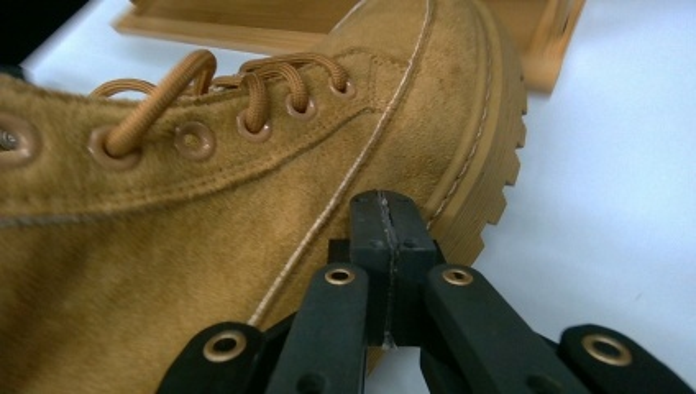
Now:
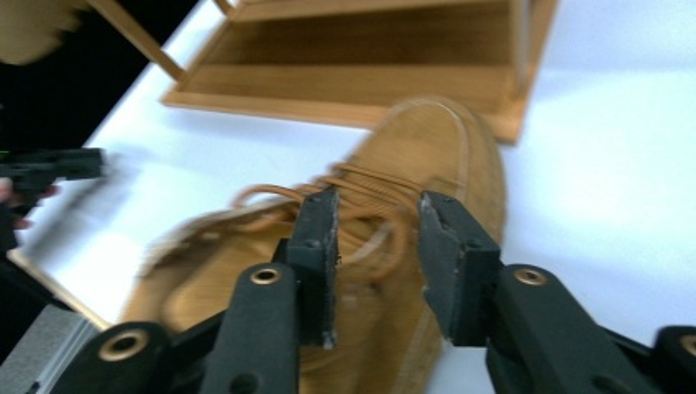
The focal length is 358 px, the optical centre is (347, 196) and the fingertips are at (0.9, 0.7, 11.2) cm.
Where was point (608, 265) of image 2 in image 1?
[671, 257]
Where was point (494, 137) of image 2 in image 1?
[523, 81]
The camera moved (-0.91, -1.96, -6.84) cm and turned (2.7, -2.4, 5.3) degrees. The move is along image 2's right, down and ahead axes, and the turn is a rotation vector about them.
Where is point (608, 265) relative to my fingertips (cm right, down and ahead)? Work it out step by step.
Same point in image 1: (671, 257)
Lens distortion: small
With the camera's turn undone = (671, 257) rotated by (-2.7, 2.4, -5.3) degrees = (707, 245)
Disparity in x = 707 − 608 = 99 px
Pixels from centre = 707 − 347 = 360 px
Depth = (focal length × move right − pixels from centre × move ahead) ÷ disparity = (358 × (-0.91) − 360 × (-6.84)) ÷ 99 = (-325.78 − (-2462.4)) ÷ 99 = 2136.62 ÷ 99 = 21.6 cm
Right of the camera = (x − centre x) × depth ÷ focal length = (608 − 347) × 21.6 ÷ 358 = 15.7 cm
Down from the camera = (y − centre y) × depth ÷ focal length = (265 − 196) × 21.6 ÷ 358 = 4.2 cm
Offset = (right, down, depth) − fingertips = (15.7, 4.2, 21.6) − (0.9, 0.7, 11.2) = (14.8, 3.5, 10.4) cm
Would closing now pinch that exact spot? no
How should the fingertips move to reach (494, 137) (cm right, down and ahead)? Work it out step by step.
Same point in image 1: (523, 81)
Lens distortion: small
With the camera's turn undone = (523, 81) rotated by (-2.7, 2.4, -5.3) degrees = (528, 81)
Disparity in y = 81 − 137 = -56 px
Pixels from centre = 81 − 196 = -115 px
Depth = (focal length × move down − pixels from centre × move ahead) ÷ disparity = (358 × (-1.96) − (-115) × (-6.84)) ÷ (-56) = (-701.68 − 786.6) ÷ (-56) = -1488.28 ÷ (-56) = 26.6 cm
Right of the camera = (x − centre x) × depth ÷ focal length = (494 − 347) × 26.6 ÷ 358 = 10.9 cm
Down from the camera = (y − centre y) × depth ÷ focal length = (137 − 196) × 26.6 ÷ 358 = -4.4 cm
Offset = (right, down, depth) − fingertips = (10.9, -4.4, 26.6) − (0.9, 0.7, 11.2) = (10.0, -5.1, 15.4) cm
Would closing now pinch that exact spot? no
